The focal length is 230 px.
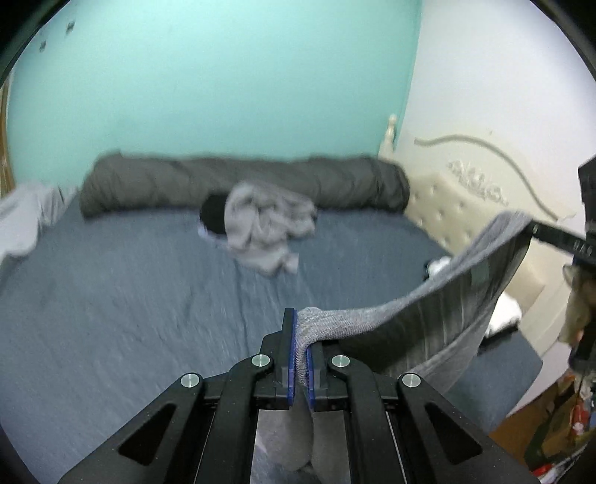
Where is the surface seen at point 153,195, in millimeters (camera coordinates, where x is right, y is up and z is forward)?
(-603, 247, 809)

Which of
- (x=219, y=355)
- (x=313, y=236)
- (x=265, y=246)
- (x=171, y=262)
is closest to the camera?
(x=219, y=355)

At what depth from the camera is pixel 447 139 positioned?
83.6 cm

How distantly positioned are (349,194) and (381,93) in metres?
0.670

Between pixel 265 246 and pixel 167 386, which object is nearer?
pixel 167 386

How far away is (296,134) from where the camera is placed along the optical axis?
1.095 metres

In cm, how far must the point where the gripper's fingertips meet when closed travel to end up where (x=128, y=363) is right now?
48.7

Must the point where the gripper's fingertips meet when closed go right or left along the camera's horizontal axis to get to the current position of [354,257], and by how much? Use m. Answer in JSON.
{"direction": "right", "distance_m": 0.214}

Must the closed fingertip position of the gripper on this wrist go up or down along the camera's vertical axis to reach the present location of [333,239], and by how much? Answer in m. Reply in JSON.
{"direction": "up", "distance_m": 0.094}

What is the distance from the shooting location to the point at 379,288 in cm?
73.6

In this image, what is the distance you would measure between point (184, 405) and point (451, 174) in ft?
3.860

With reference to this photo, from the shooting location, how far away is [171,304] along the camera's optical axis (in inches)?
21.02

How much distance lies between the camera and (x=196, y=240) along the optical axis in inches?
30.46

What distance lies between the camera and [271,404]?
6.6 centimetres

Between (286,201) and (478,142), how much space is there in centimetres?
90.6

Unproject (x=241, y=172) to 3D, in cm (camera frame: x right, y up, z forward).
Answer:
(-26.4, 38.2, 100.7)

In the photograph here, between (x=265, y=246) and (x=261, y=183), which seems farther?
(x=261, y=183)

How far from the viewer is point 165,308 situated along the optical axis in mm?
517

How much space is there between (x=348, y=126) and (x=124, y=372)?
141.1 cm

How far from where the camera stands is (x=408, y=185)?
1112 millimetres

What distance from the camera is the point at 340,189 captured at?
107.9 centimetres

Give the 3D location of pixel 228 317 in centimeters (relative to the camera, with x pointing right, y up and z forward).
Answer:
(-17.5, -16.0, 55.0)

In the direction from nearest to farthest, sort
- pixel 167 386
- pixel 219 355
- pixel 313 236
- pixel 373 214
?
pixel 167 386, pixel 219 355, pixel 313 236, pixel 373 214

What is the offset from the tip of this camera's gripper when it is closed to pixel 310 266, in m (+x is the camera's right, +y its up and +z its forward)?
(0.043, -0.005, 0.654)

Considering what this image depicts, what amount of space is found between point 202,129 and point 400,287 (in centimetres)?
109.3

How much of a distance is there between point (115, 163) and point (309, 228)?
0.946 m

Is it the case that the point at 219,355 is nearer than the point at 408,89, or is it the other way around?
the point at 219,355
